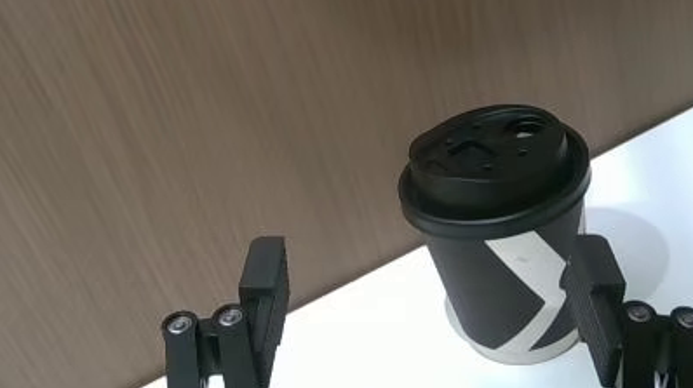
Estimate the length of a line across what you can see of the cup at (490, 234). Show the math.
Physical span ≈ 12.2 cm
Edges: (481, 352), (500, 104)
Apparent span = √((500 − 481)² + (352 − 104)²) = 249 px
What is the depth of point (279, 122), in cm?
37.8
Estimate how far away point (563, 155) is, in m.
0.293
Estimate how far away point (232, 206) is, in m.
0.380
